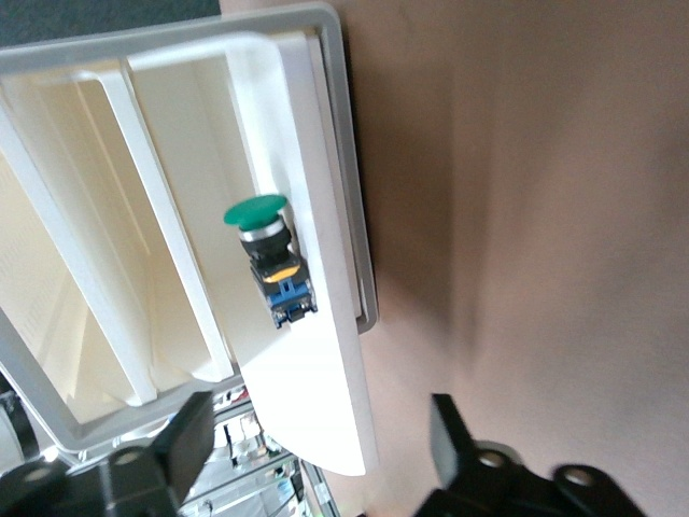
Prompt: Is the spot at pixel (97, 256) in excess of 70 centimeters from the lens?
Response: nope

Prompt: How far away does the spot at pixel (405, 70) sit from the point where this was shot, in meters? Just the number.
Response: 0.245

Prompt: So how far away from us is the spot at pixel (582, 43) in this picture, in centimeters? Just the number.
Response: 14.4

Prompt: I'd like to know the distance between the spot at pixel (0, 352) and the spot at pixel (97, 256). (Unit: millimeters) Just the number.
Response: 89

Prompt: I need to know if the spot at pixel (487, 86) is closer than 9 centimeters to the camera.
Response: nope

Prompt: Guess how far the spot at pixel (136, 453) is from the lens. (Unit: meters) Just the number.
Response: 0.114

